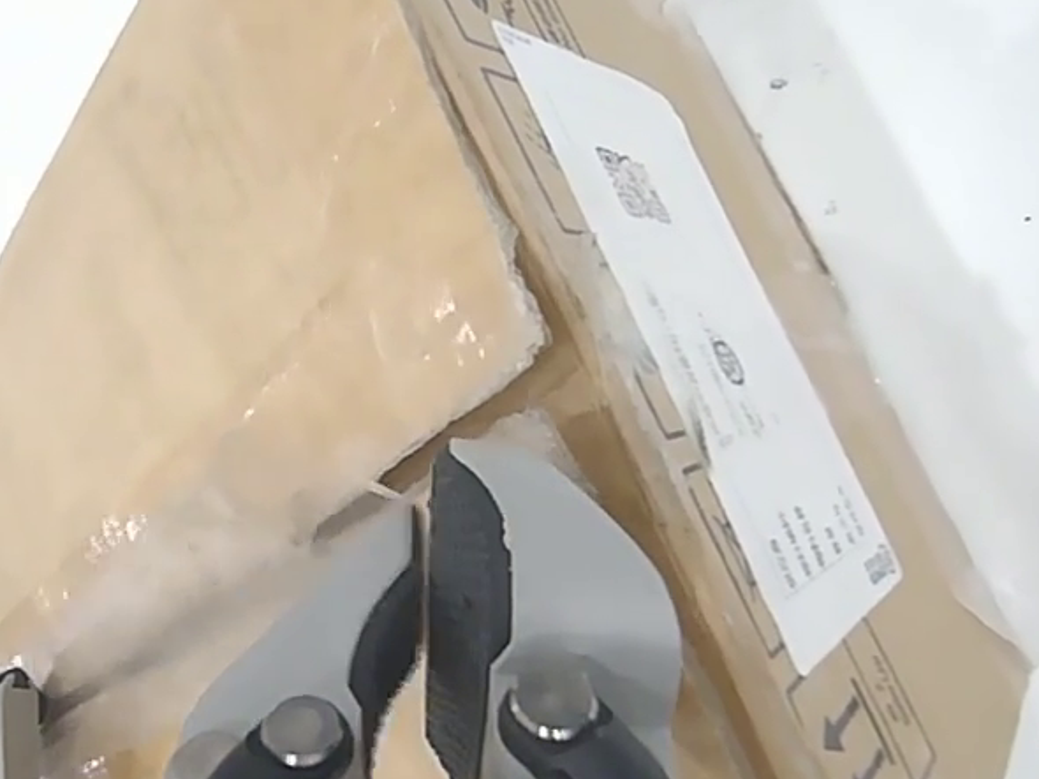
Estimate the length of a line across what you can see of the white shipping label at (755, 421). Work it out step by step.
Physical span ~ 12.8 cm
Opposite edges: (584, 58), (853, 628)
Span in pixels = sqrt((853 - 584)**2 + (628 - 58)**2) = 630 px
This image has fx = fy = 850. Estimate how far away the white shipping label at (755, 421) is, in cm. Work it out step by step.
Depth = focal length * physical span / span in pixels = 850 * 12.8 / 630 = 17.3 cm
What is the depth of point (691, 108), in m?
0.215
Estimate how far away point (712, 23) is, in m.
0.253
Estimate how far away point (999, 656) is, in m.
0.223
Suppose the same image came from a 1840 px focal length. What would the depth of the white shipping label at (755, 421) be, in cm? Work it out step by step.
Depth = focal length * physical span / span in pixels = 1840 * 12.8 / 630 = 37.4 cm
